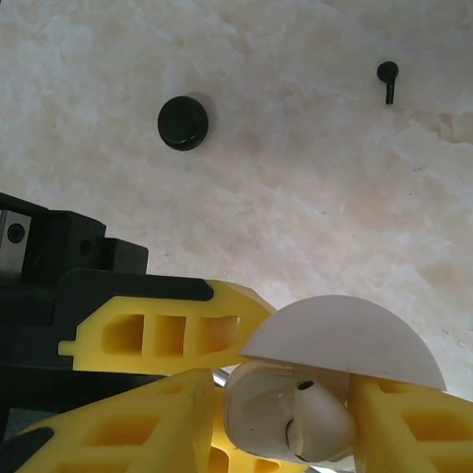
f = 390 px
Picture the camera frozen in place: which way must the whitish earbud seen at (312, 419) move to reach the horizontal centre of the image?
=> left
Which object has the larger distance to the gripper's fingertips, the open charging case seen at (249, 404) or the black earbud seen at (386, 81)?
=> black earbud
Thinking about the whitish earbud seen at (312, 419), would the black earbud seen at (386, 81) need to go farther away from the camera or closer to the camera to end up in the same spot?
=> closer
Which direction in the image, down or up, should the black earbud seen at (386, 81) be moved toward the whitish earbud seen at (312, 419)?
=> down
